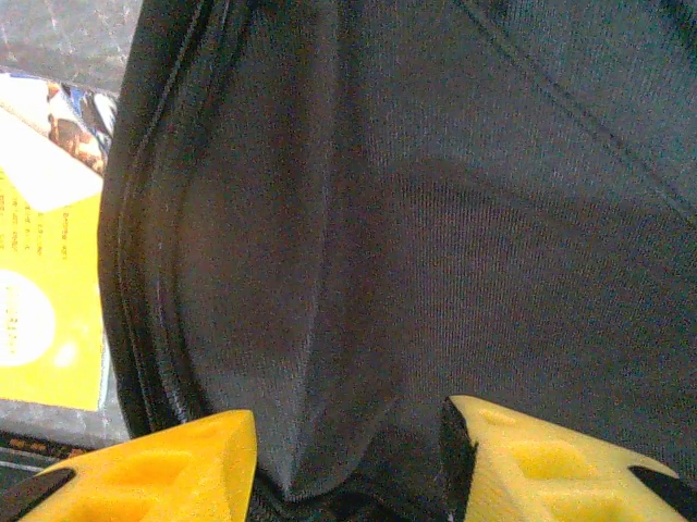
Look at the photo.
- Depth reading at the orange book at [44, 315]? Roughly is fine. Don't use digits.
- Twenty-one centimetres.
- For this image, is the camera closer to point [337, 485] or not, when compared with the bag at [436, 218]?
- No.
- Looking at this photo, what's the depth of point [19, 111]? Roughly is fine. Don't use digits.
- Eighteen centimetres.
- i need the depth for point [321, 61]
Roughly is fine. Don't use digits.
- Seventeen centimetres.
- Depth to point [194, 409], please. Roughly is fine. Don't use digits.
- Twenty centimetres.
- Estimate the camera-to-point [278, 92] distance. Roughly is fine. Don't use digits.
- Seventeen centimetres.
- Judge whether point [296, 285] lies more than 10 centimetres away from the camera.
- Yes.
